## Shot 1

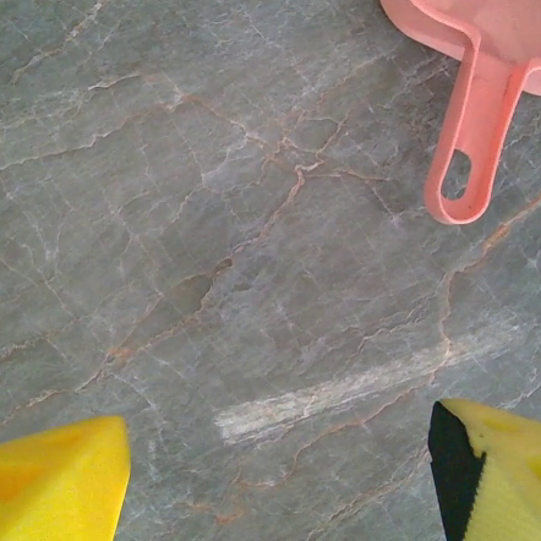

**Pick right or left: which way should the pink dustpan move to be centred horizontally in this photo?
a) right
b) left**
b) left

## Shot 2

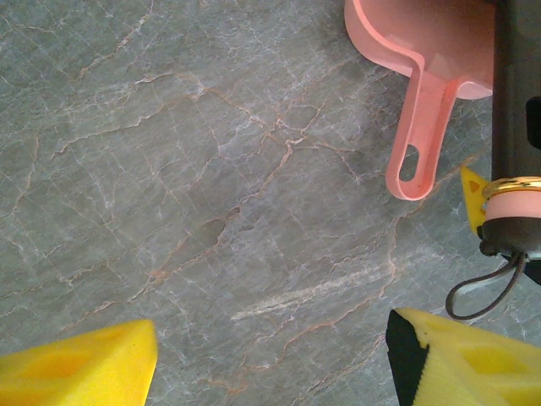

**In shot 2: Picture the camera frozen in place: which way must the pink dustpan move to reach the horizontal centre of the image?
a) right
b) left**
b) left

